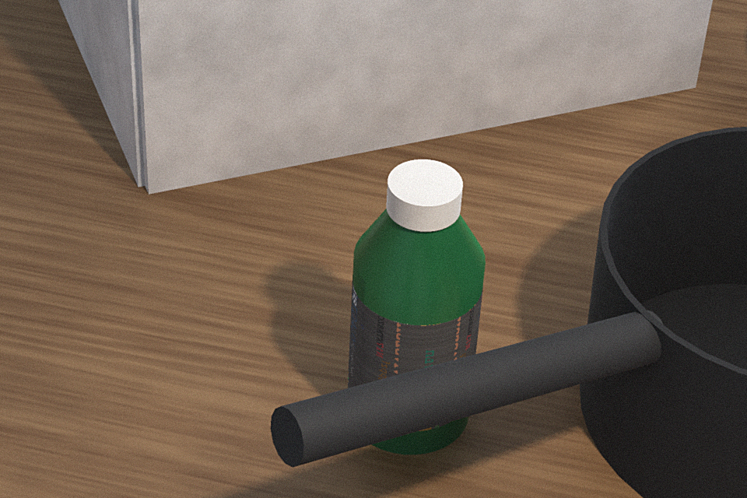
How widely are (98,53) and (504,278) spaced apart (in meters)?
0.252

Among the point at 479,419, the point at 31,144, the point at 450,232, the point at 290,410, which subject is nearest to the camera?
the point at 290,410

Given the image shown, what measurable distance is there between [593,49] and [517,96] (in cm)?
4.7

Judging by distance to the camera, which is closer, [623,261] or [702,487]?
[702,487]

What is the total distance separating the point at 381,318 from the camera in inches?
28.51

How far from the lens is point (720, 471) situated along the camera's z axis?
0.719m

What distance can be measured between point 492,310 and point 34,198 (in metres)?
0.240

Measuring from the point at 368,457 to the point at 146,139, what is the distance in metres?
0.211

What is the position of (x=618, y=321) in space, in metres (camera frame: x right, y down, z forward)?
(0.097, 0.029, 0.698)

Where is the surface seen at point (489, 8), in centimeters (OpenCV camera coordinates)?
(5.9, -12.2, 90.2)

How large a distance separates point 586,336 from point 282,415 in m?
0.134

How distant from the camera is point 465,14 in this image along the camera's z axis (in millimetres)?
899

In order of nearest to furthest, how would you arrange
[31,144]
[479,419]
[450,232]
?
[450,232] < [479,419] < [31,144]

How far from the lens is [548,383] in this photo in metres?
0.672

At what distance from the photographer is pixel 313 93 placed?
35.29 inches

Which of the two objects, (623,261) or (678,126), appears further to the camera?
(678,126)

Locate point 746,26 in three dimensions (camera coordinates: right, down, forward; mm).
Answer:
(219, -130, 1040)

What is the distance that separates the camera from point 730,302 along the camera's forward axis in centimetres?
84.9

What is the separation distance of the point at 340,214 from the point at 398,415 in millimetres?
273

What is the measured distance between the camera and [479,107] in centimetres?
94.2

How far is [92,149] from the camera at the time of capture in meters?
0.925

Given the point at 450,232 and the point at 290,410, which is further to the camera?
the point at 450,232

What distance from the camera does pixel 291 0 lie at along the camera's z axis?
0.855 metres
